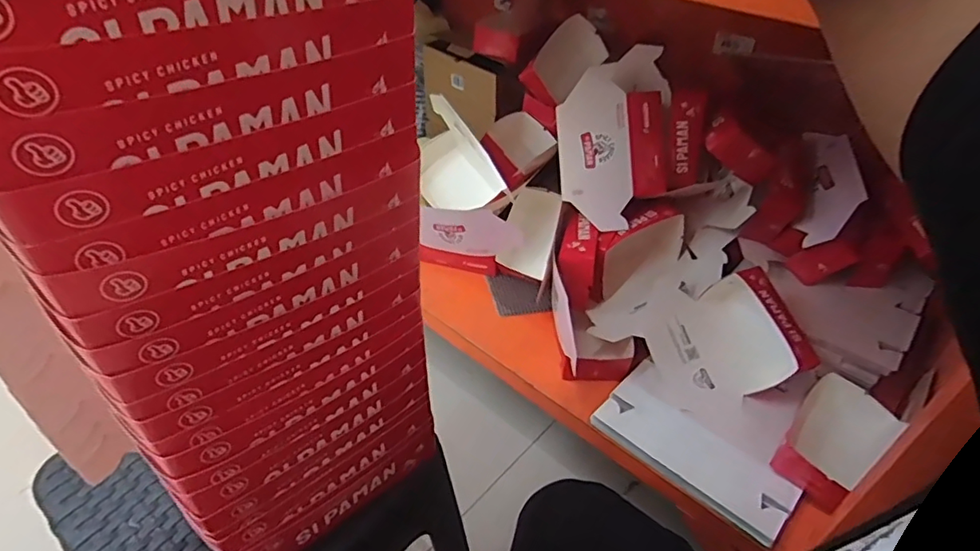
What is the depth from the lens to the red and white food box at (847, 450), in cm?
79.1
